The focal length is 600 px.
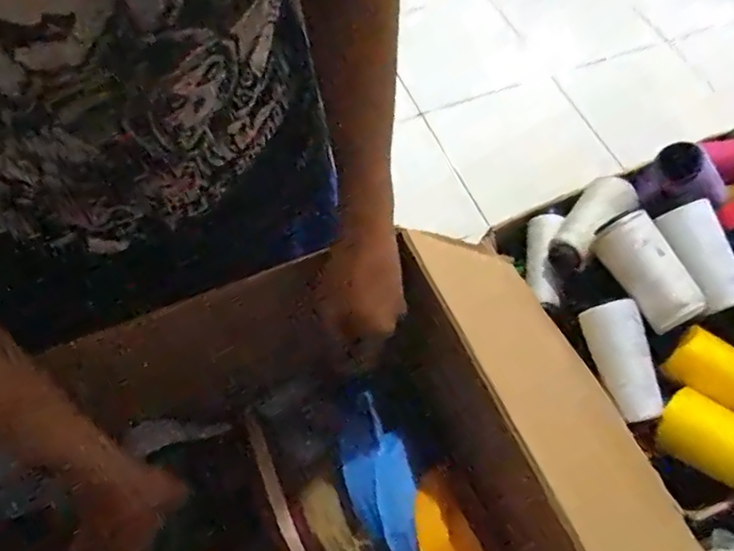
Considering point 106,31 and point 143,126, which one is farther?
point 143,126

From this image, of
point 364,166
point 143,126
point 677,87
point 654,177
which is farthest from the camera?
point 677,87

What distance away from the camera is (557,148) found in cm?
154.2

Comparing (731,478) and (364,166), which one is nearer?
(364,166)

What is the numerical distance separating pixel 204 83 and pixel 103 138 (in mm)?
50

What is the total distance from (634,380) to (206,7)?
46.7 cm

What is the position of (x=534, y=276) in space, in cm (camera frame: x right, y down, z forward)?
(17.3, 0.1, 62.2)

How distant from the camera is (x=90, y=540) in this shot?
20.47 inches

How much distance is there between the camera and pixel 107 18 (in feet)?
0.725

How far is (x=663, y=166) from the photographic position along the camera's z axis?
24.90 inches

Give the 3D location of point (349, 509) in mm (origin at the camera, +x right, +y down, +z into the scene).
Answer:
(-16, 214, 549)

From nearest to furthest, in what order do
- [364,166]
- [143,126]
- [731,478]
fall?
[143,126] < [364,166] < [731,478]

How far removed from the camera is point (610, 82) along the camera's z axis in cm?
160.3

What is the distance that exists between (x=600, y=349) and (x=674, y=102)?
1.188 meters

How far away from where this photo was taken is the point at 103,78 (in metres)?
0.239

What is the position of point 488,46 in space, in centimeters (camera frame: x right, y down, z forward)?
(33.2, -62.9, 164.7)

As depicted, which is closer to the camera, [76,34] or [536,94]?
[76,34]

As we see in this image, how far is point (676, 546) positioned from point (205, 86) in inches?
18.06

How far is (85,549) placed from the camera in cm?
51.7

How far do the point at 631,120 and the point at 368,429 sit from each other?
1.295 m

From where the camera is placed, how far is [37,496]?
1.625 feet

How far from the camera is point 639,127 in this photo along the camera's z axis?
4.991 ft

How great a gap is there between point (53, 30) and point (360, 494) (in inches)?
16.91
